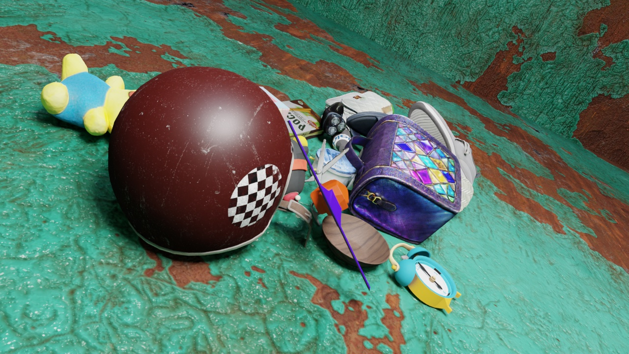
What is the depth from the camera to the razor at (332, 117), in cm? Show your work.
Edge pixels: (333, 103), (333, 135)
Physical size parallel to the image plane ≈ 7.8 cm
Size in pixels = 135 - 103 = 32 px
Focal length ≈ 450 px
Distance = focal length × physical size / size in pixels = 450 × 7.8 / 32 = 109.7 cm
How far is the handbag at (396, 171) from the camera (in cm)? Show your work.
Edge pixels: (403, 116), (403, 240)
Physical size parallel to the image plane ≈ 23.5 cm
Size in pixels = 240 - 116 = 124 px
Distance = focal length × physical size / size in pixels = 450 × 23.5 / 124 = 85.3 cm
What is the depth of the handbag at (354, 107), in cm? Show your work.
Edge pixels: (325, 108), (385, 98)
Physical size parallel to the image plane ≈ 16.4 cm
Size in pixels = √((385 - 325)² + (108 - 98)²) = 61 px
Distance = focal length × physical size / size in pixels = 450 × 16.4 / 61 = 121.0 cm
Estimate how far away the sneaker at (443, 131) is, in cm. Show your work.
Edge pixels: (411, 105), (478, 175)
Physical size parallel to the image plane ≈ 22.7 cm
Size in pixels = √((478 - 411)² + (175 - 105)²) = 97 px
Distance = focal length × physical size / size in pixels = 450 × 22.7 / 97 = 105.3 cm
